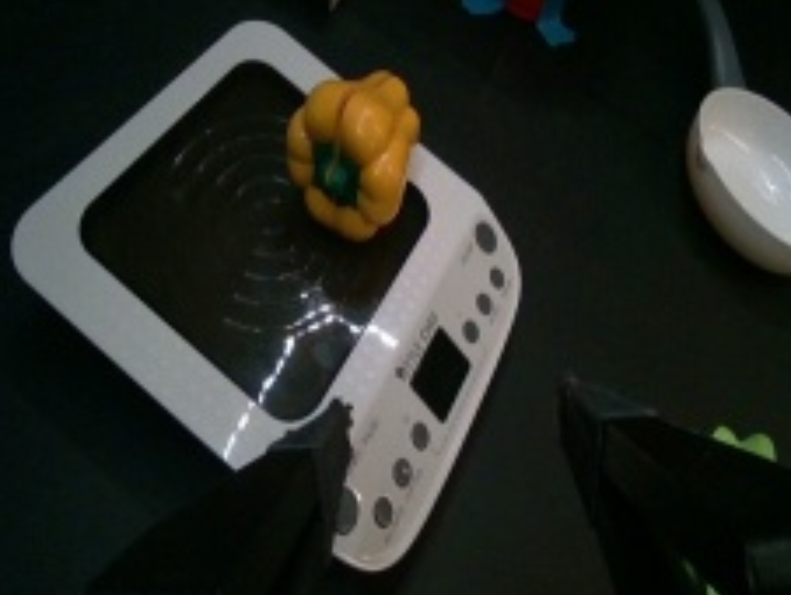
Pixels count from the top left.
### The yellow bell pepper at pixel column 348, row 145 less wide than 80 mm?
yes

